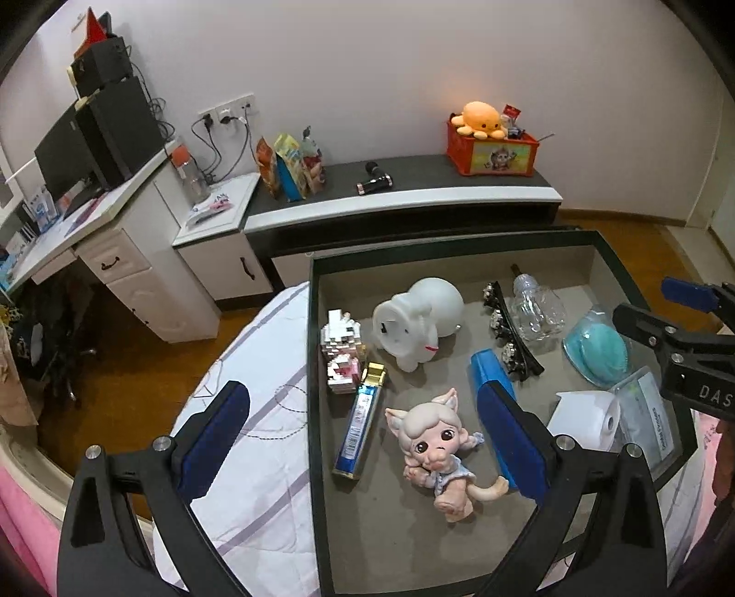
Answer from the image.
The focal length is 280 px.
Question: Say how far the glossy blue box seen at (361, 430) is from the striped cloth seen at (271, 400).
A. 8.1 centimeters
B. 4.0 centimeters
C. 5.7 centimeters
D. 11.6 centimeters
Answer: A. 8.1 centimeters

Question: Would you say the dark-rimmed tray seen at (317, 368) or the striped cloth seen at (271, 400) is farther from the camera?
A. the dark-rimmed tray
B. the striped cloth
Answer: B. the striped cloth

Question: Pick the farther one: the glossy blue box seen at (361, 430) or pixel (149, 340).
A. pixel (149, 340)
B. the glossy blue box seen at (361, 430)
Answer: A. pixel (149, 340)

